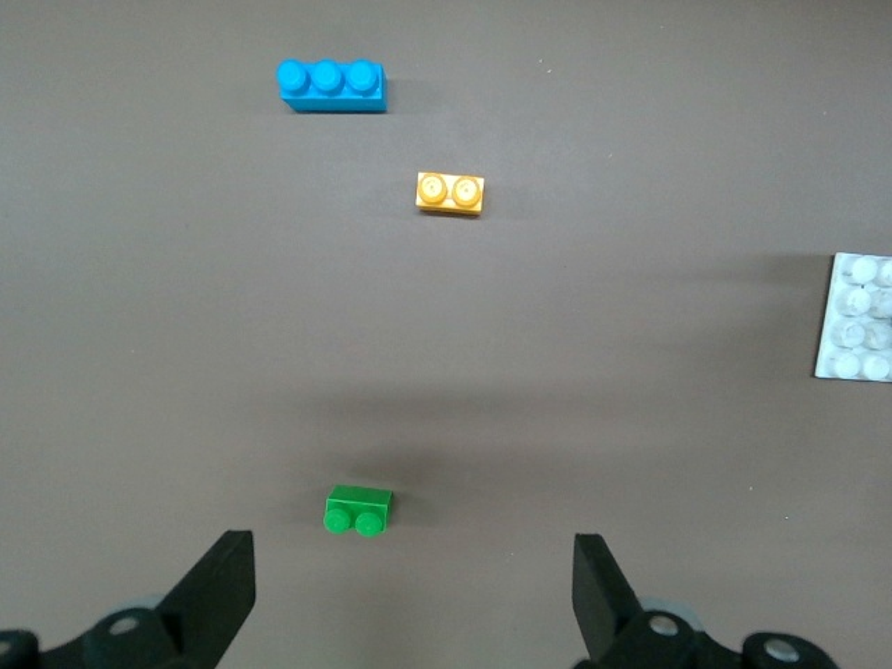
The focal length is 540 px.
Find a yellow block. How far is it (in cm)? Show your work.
Location: (450, 194)
Edges: (418, 191), (483, 196)
Span in the image = sqrt((483 - 418)^2 + (196 - 191)^2) = 65 px
Actual span ≈ 6.0 cm
Depth = focal length * actual span / span in the image = 540 * 6.0 / 65 = 49.8 cm
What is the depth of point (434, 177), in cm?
49.3
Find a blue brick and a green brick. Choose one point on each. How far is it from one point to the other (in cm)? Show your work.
Blue brick: pixel (326, 84), depth ≈ 47.8 cm
Green brick: pixel (354, 508), depth ≈ 54.5 cm
Difference across the image ≈ 39.8 cm
Depth difference = 54.5 - 47.8 = 6.7 cm
Straight-line distance = sqrt(difference across the image^2 + depth difference^2) = sqrt(39.8^2 + 6.7^2) = 40.4 cm
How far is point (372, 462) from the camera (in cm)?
58.0
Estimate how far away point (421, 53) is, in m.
0.52
